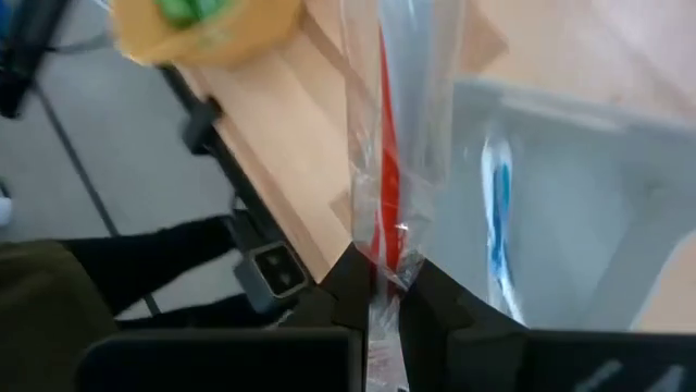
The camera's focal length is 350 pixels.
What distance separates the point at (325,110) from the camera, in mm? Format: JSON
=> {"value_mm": 293}
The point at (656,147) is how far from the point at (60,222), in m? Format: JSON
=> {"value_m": 2.611}
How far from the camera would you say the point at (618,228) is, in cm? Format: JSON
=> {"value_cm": 21.3}
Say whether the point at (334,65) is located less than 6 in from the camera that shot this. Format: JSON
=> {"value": false}
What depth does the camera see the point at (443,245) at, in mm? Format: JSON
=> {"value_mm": 261}
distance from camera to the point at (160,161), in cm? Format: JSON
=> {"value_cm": 160.3}
